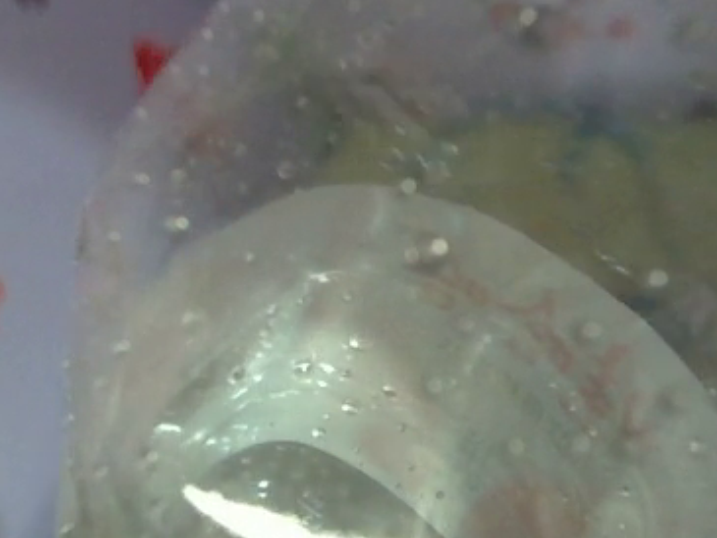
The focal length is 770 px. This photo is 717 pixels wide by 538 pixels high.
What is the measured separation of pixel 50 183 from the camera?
0.640m

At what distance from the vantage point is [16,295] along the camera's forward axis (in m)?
0.631

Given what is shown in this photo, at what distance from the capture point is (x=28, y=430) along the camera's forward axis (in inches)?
25.76

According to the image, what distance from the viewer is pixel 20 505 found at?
25.83 inches

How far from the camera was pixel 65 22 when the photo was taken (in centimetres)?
63.2

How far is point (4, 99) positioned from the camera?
0.602 meters

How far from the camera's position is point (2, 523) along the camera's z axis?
64.5 cm

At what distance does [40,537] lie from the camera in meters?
0.675
